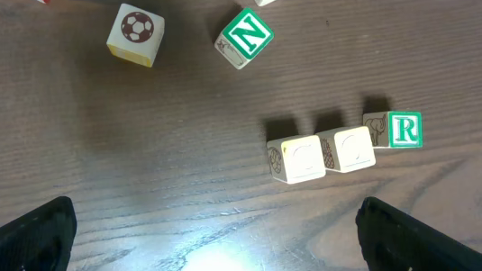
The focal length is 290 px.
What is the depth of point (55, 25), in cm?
21.4
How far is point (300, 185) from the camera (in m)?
0.236
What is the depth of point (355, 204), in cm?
24.3
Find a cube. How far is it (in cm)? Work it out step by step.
Position in the image: (246, 35)
Edge pixels: (225, 57), (261, 20)
Apparent span = √((261 − 225)² + (57 − 20)²) = 52 px
Actual span ≈ 3.9 cm
Depth = focal length × actual span ÷ apparent span = 290 × 3.9 ÷ 52 = 21.8 cm
